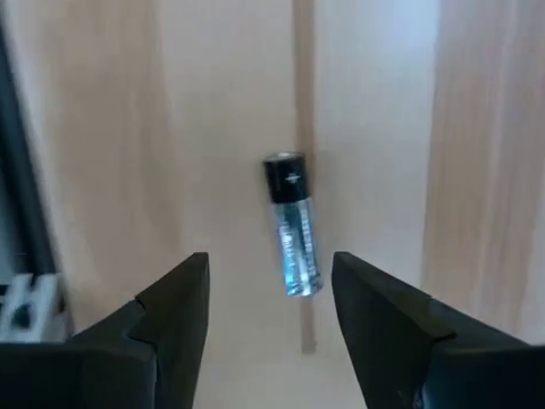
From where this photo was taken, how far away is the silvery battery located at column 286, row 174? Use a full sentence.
From where the picture was taken, the silvery battery is about 12.1 centimeters away.
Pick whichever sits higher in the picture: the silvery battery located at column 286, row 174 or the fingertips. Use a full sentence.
In the picture, the silvery battery located at column 286, row 174 appears higher than the fingertips.
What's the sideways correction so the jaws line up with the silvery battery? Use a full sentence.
Compared with the fingertips, the silvery battery sits off to the side by 0.7 centimeters to the right.
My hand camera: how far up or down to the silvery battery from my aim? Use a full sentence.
The up/down offset of the silvery battery from the tool axis, in the gripper's own frame, is 2.4 centimeters up.
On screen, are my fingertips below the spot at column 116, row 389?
No.
